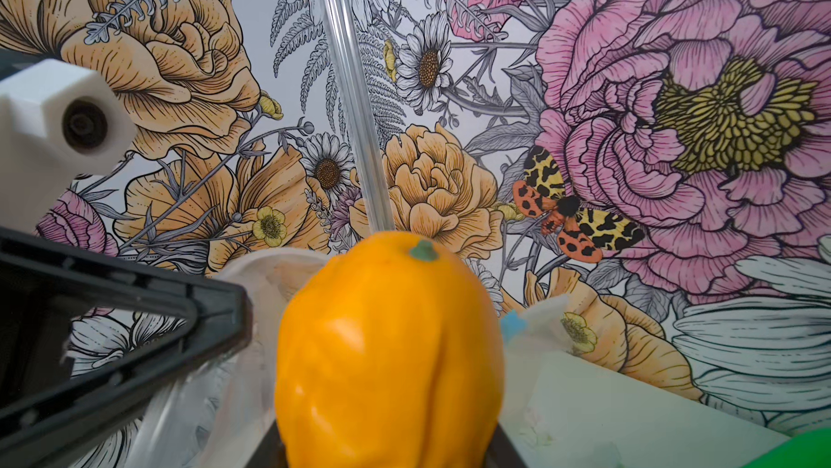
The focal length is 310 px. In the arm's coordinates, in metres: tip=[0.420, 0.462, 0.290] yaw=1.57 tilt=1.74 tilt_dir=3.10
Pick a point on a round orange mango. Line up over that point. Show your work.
Round orange mango: at (352, 336)
Where the gripper would land: (384, 401)
Offset right in the picture ~ 0.001 m
Offset up in the picture ~ -0.023 m (measured in the arm's xy plane; from this camera angle, the point appears above the landing spot)
Picture right, in the arm's axes = (cos(yaw), sin(yaw)) = (cos(1.57), sin(1.57)) = (0.001, 1.000)
Picture up, in the arm's axes = (-sin(yaw), cos(yaw)) = (-1.000, 0.001)
Move = offset right * picture right + offset up * picture up = 0.001 * (0.001, 1.000) + (-0.023) * (-1.000, 0.001) = (0.023, 0.001) m
New position = tip + move = (0.420, 0.462) + (0.023, 0.001) = (0.443, 0.463) m
Length of the move = sqrt(0.023**2 + 0.001**2) = 0.023 m
Already lined up (within 0.02 m)? 0.023 >= 0.02, so no
